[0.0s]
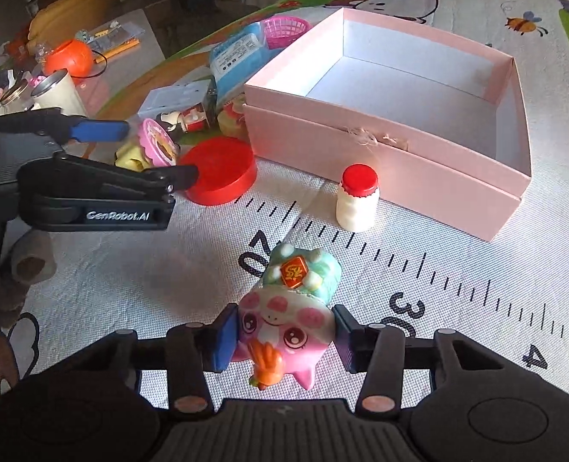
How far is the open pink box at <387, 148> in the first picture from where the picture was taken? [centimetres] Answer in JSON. {"result_cm": 19.0}
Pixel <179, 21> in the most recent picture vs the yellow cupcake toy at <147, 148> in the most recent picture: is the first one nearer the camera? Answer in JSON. {"result": false}
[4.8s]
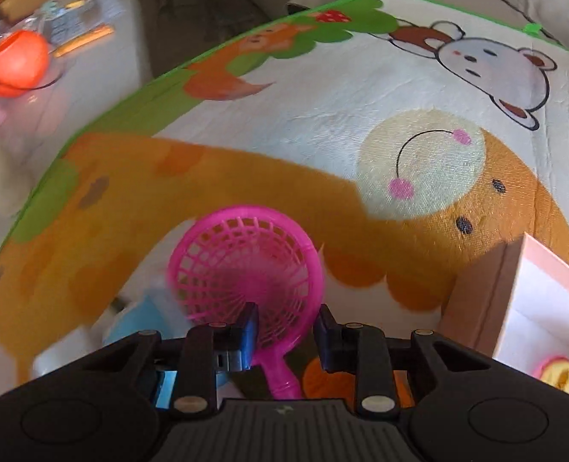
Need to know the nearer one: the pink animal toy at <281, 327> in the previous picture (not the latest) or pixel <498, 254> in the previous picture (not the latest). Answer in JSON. {"result": "pink animal toy at <281, 327> in the previous picture (not the latest)"}
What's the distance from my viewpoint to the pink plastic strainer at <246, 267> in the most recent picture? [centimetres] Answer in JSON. {"result_cm": 14.2}
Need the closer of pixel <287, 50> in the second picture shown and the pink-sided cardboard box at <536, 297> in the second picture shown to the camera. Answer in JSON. {"result": "pink-sided cardboard box at <536, 297> in the second picture shown"}
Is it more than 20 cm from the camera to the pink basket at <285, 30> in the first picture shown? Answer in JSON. {"result": true}
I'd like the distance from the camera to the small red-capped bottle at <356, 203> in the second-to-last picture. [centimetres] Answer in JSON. {"result_cm": 19.4}
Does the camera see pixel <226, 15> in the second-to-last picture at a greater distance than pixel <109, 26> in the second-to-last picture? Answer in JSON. {"result": true}
